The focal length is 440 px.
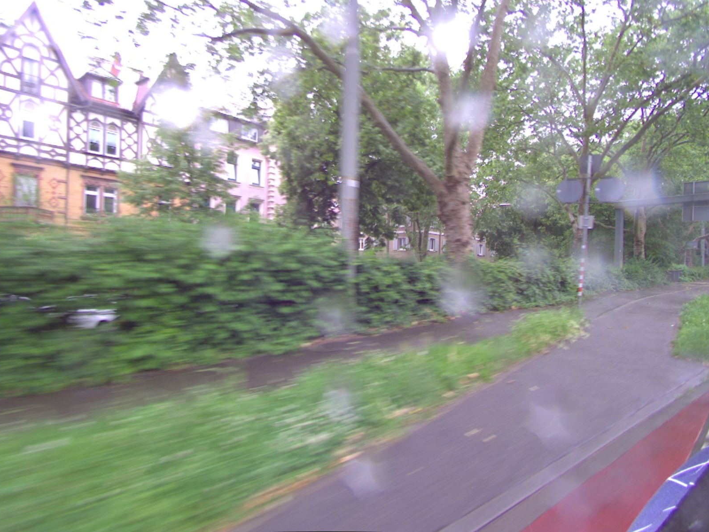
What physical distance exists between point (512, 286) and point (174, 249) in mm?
10111

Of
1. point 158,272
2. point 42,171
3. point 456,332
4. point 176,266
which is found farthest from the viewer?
point 42,171

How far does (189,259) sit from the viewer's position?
5.85 meters

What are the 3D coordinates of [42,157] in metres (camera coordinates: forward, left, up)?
(24.22, 17.93, 6.02)

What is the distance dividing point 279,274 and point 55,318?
3.09 m

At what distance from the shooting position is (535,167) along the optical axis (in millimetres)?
29726

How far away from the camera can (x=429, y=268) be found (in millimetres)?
10275

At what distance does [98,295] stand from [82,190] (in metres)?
25.9

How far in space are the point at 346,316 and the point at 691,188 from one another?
23.4 m

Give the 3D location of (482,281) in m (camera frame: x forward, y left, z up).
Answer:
(11.86, -3.38, -0.39)

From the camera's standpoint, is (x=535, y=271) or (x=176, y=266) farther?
(x=535, y=271)

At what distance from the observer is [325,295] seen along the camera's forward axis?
26.8ft

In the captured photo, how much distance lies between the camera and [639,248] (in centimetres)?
2887

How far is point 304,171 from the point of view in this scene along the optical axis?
26332mm

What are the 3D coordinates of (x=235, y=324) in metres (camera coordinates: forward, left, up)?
(6.15, 1.68, -0.79)

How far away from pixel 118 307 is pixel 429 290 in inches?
268

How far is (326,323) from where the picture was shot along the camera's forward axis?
760 centimetres

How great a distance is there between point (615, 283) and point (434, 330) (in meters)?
17.0

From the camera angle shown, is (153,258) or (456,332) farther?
(456,332)

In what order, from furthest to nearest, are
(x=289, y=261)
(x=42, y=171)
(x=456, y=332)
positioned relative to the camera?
(x=42, y=171) > (x=456, y=332) > (x=289, y=261)

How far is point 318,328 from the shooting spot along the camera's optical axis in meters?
7.60

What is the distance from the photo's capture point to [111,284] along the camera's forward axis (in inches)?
196

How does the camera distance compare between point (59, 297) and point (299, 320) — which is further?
point (299, 320)
